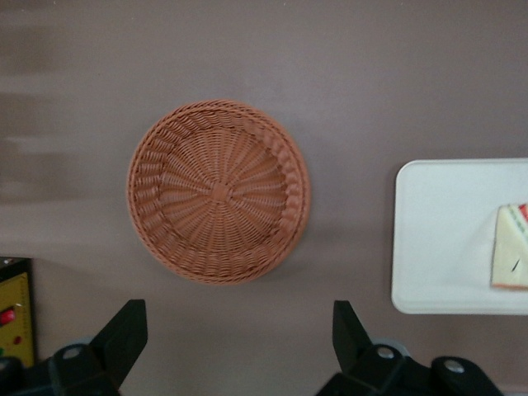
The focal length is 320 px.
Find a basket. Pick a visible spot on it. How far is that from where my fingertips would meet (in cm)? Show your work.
Where the fingertips would meet: at (242, 304), depth: about 16.3 cm
Basket: at (219, 189), depth: about 54.2 cm
Ahead = object depth - fingertip depth = 54.2 - 16.3 = 37.9 cm
Right of the fingertips: about -6.8 cm
Down from the fingertips: about -7.4 cm
Straight-line distance = sqrt(ahead^2 + right^2 + down^2) = sqrt(37.9^2 + (-6.8)^2 + (-7.4)^2) = 39.2 cm
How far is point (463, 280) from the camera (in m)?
0.552
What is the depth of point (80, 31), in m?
0.536
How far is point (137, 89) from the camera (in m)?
0.543
